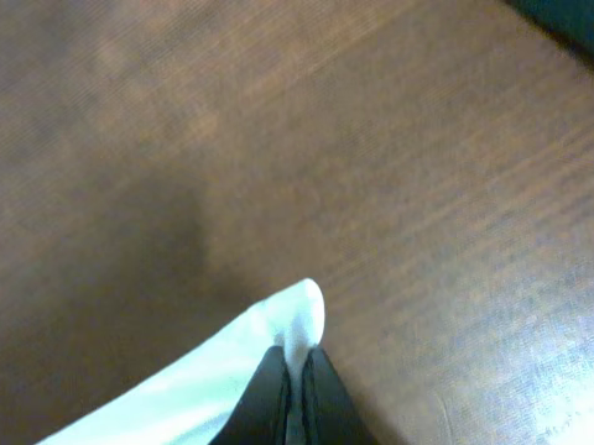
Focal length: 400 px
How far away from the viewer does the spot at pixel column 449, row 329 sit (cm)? I'd estimate 15.1 centimeters.
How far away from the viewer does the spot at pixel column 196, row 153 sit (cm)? I'd estimate 16.3 centimeters.
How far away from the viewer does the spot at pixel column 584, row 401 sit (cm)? I'd estimate 14.6 centimeters.
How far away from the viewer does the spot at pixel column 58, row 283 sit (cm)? I'd estimate 16.6 centimeters.
